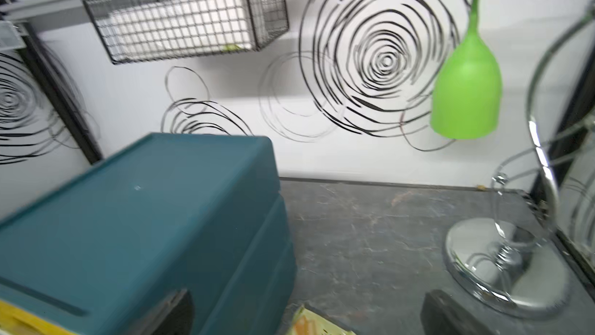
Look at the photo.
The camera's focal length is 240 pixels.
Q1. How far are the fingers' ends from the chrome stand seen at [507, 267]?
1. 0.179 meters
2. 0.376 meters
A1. 2. 0.376 meters

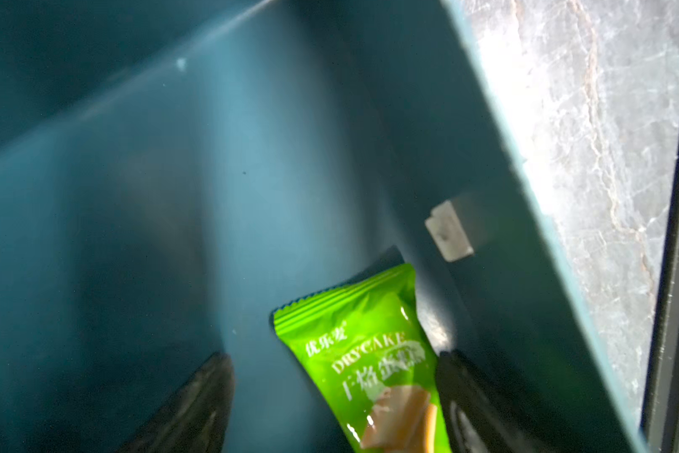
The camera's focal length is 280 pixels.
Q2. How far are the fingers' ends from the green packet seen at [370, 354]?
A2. 0.017 meters

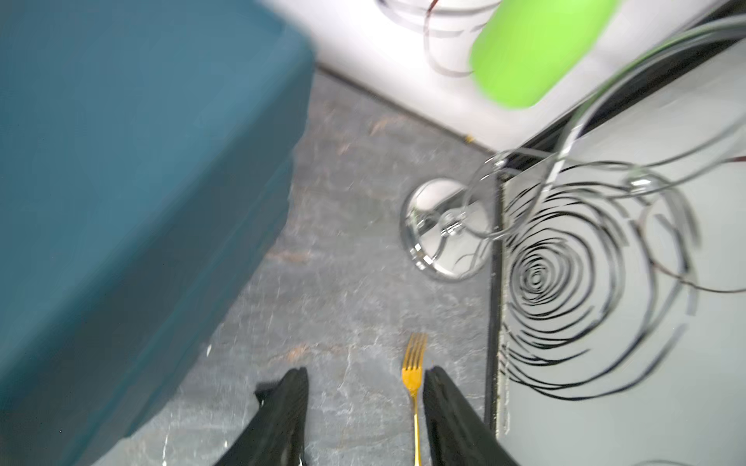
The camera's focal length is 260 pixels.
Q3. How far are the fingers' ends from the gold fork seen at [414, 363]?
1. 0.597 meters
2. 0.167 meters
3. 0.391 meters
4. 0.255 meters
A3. 4. 0.255 meters

